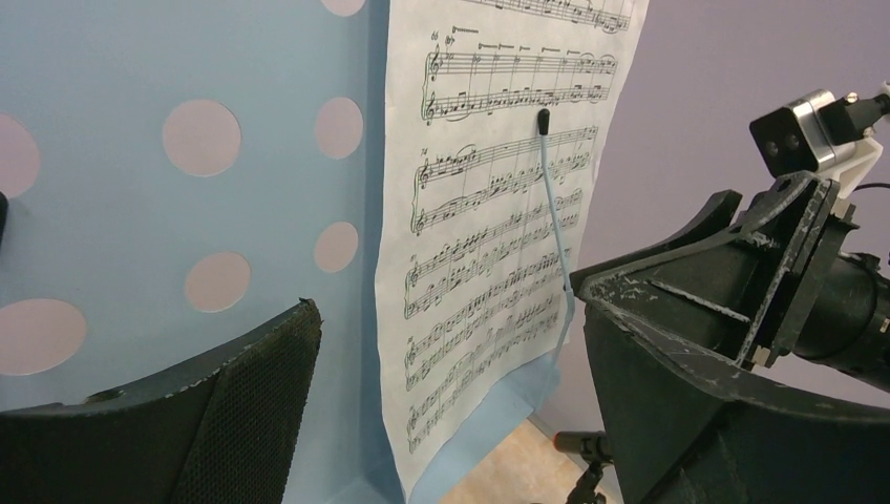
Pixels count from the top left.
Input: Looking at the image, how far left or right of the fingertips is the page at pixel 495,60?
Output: 0.7 in right
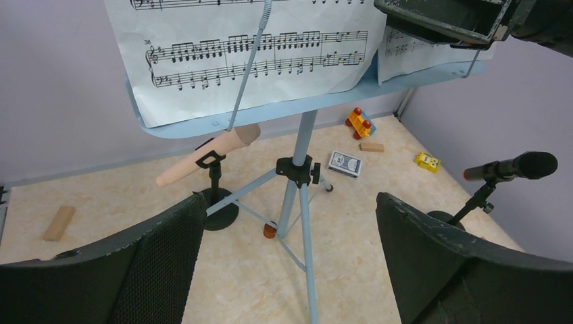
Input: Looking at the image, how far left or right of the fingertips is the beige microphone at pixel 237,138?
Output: 3.6 in left
